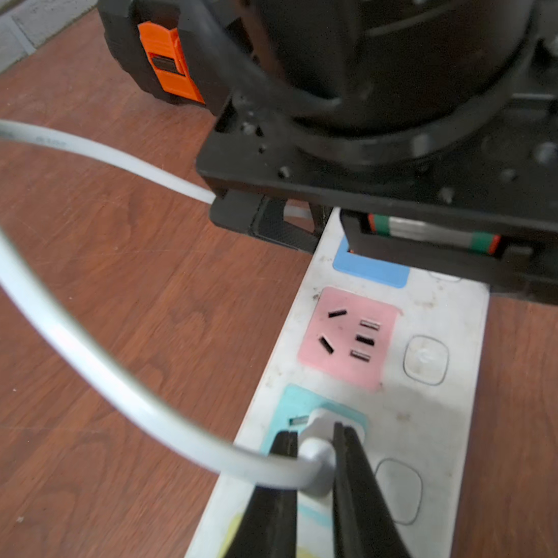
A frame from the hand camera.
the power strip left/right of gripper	right
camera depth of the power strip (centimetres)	12
